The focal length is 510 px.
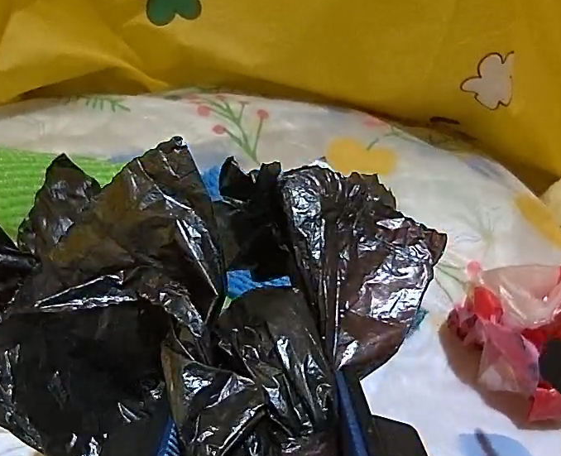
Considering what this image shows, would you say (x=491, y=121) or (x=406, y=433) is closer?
(x=406, y=433)

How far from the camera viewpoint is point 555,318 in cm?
21.2

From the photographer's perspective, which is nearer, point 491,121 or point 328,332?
point 328,332

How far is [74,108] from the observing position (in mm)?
398

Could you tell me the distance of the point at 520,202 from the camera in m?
0.430

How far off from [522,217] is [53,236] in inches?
14.76

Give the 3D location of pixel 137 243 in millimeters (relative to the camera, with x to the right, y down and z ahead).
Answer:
(-34, 4, 117)

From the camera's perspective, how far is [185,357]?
102 millimetres

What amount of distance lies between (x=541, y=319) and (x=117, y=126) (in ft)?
1.103

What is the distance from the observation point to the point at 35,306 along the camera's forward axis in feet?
0.354

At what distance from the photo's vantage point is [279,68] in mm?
453

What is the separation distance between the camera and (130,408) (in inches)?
4.41

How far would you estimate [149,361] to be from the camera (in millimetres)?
111

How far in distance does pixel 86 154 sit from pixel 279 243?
275 millimetres

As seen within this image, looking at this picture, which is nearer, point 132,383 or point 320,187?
point 132,383

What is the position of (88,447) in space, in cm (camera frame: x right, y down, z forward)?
(-4.7, 5.3, 10.9)

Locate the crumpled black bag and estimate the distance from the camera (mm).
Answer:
(194, 328), 107 mm

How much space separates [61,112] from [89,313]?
0.338m
